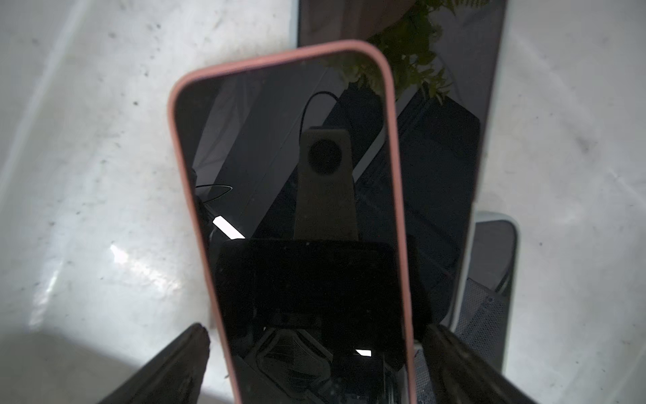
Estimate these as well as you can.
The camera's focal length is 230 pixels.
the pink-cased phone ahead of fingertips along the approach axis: 0.034 meters.
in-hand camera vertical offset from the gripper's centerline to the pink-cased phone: Up: 0.097 meters.
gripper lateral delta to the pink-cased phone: Left: 0.004 meters.
